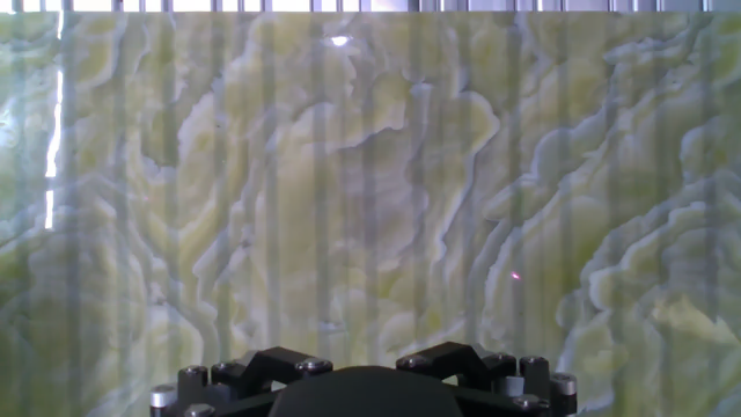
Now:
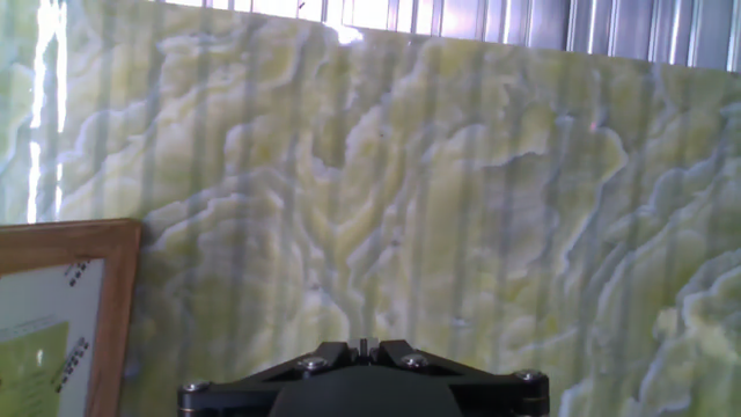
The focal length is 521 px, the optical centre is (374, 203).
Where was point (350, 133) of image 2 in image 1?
[182, 127]
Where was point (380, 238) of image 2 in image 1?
[228, 239]
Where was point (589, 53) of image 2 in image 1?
[442, 11]
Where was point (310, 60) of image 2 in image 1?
[131, 53]
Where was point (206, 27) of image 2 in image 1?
[18, 32]
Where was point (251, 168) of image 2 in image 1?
[77, 176]
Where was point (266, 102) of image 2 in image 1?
[87, 103]
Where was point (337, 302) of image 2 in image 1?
[186, 317]
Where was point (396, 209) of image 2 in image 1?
[243, 205]
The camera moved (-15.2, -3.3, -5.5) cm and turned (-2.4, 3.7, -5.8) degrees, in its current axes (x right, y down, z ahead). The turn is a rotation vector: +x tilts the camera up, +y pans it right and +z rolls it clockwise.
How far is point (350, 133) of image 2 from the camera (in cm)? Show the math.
In image 1: (182, 127)
Lens distortion: small
Corrected for the turn = (182, 127) rotated by (2.4, -3.7, 5.8) degrees = (151, 81)
Shift in x = 151 - 350 = -199 px
Pixels from centre = 151 - 374 = -223 px
Depth = (focal length * move right - pixels from centre * move ahead) / shift = (521 * (-15.2) - (-223) * (-5.5)) / (-199) = (-7919.2 - 1226.5) / (-199) = -9145.7 / (-199) = 46.0 cm
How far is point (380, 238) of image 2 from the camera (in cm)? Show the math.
In image 1: (228, 239)
Lens distortion: small
Corrected for the turn = (228, 239) rotated by (2.4, -3.7, 5.8) degrees = (189, 201)
Shift in x = 189 - 380 = -191 px
Pixels from centre = 189 - 374 = -185 px
Depth = (focal length * move right - pixels from centre * move ahead) / shift = (521 * (-15.2) - (-185) * (-5.5)) / (-191) = (-7919.2 - 1017.5) / (-191) = -8936.7 / (-191) = 46.8 cm
